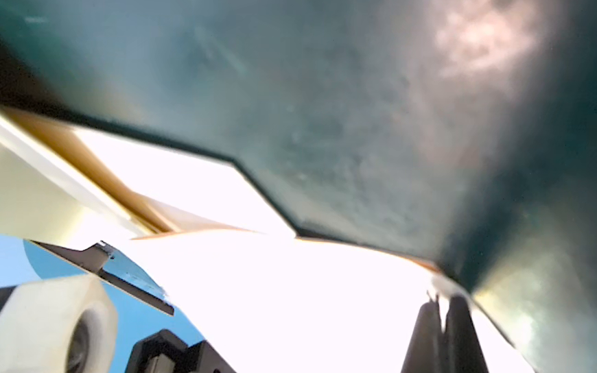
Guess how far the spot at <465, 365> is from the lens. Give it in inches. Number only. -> 3.1
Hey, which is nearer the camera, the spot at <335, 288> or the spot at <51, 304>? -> spot at <335, 288>
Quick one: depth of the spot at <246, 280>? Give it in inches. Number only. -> 5.5
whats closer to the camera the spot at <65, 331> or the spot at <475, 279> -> spot at <475, 279>
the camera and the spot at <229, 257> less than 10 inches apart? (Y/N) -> Y
